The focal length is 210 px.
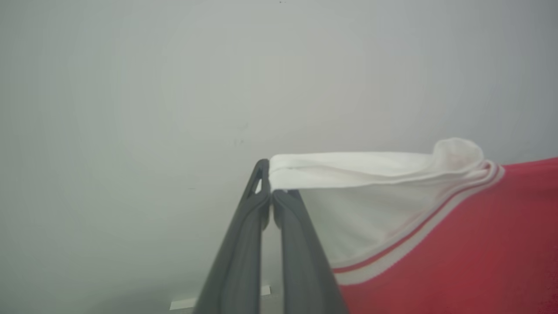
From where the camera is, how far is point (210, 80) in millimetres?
357

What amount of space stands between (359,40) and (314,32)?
0.279ft

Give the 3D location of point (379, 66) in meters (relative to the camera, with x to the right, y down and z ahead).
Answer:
(0.191, -0.155, 0.394)

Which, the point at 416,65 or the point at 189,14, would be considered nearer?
the point at 189,14

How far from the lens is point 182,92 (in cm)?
35.7

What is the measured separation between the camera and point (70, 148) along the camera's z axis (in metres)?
0.35

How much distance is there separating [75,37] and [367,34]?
0.48 metres

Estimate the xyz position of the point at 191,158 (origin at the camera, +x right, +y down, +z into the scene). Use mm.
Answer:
(-161, 17, 396)

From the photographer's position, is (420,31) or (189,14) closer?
(189,14)

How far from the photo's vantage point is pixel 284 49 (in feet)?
1.19

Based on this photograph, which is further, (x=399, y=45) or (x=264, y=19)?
(x=399, y=45)

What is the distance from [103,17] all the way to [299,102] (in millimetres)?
336

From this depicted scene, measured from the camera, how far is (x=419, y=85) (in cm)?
41.5

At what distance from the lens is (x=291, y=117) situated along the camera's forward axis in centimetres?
40.0

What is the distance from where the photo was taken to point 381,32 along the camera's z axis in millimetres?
377

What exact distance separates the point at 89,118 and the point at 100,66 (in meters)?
0.09

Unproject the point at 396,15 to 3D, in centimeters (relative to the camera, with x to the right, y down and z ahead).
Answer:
(21.4, -24.0, 37.4)

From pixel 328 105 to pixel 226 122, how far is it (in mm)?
194

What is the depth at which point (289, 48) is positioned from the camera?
0.36 metres

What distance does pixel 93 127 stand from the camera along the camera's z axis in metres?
0.35

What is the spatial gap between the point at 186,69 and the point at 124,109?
12.5cm
